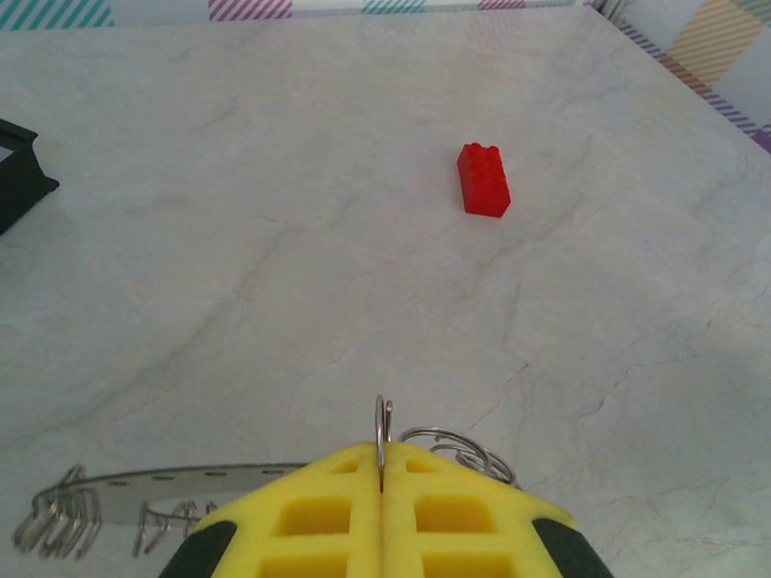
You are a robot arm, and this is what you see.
How far in front of the end effector tip, along its axis, is the red block, in inches?
Answer: 12.2 in
what's the side-to-side gap from the fingers to the red block
Report lengths in inches.
Answer: right by 3.3 in
